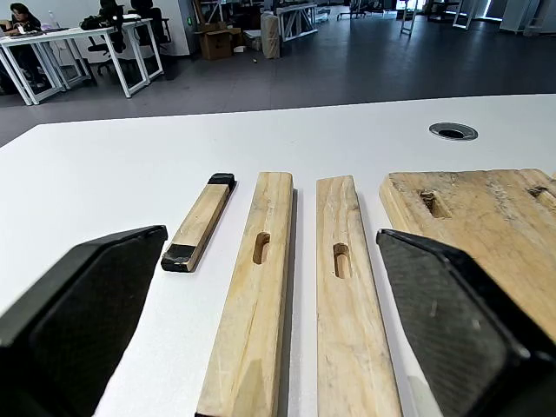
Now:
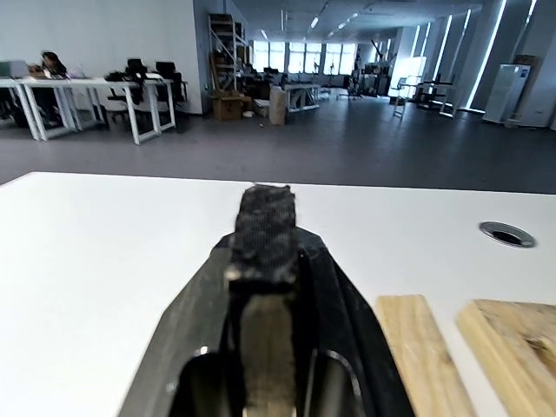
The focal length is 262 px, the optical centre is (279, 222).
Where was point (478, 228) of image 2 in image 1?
[428, 129]
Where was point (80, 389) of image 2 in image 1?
hidden
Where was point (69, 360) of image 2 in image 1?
hidden
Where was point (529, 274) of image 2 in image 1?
[460, 161]
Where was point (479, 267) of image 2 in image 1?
[417, 159]
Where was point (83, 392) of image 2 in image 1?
hidden
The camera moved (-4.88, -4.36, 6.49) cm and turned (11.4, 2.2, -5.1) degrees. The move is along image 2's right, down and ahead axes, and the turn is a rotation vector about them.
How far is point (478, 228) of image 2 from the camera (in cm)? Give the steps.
Match in image 1: (428, 129)
Lens distortion: small
Without the rotation = (428, 129) rotated by (-11.4, -2.2, 5.1) degrees = (414, 198)
Shift in x = 414 − 478 = -64 px
Pixels from centre = 414 − 279 = 135 px
Depth = (focal length × move right − pixels from centre × move ahead) ÷ shift = (262 × (-4.88) − 135 × 6.49) ÷ (-64) = (-1278.56 − 876.15) ÷ (-64) = -2154.71 ÷ (-64) = 33.7 cm
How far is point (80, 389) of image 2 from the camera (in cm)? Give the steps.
Match in image 1: hidden, so can't triangulate
Estimated depth ≈ 16.5 cm
